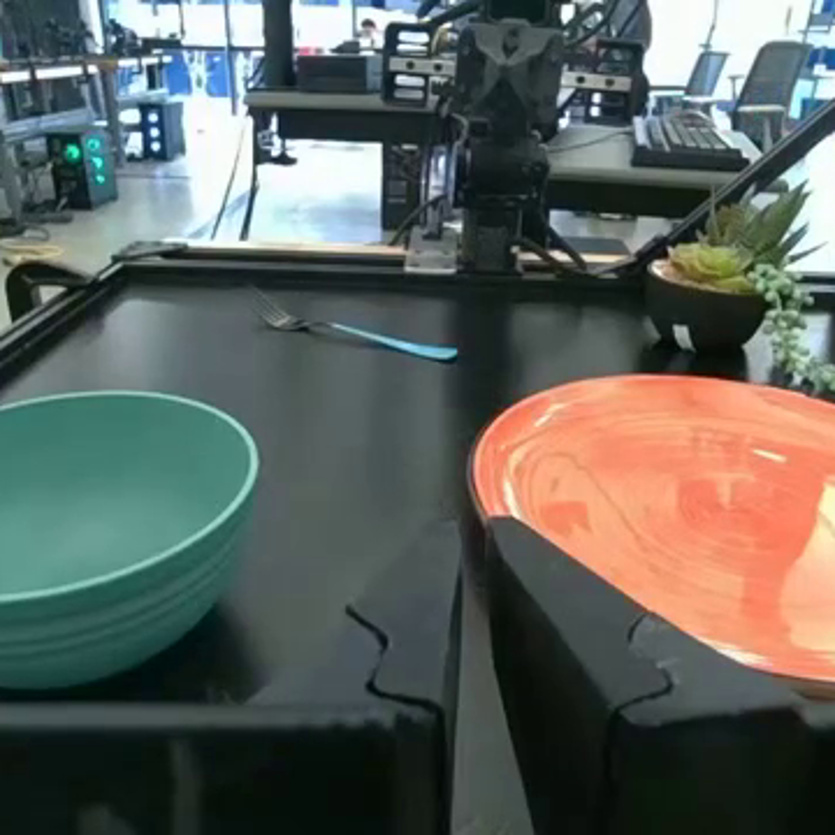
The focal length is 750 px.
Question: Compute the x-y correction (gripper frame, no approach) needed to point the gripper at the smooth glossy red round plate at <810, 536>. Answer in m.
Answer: 0.181 meters right / 0.116 meters down

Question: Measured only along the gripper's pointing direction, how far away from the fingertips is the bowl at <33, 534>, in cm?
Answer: 20.2 centimeters

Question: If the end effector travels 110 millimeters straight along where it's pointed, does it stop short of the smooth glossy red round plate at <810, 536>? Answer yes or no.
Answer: yes

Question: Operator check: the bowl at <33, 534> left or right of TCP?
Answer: left

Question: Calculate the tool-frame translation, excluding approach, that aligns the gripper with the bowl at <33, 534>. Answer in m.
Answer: 0.179 meters left / 0.106 meters down

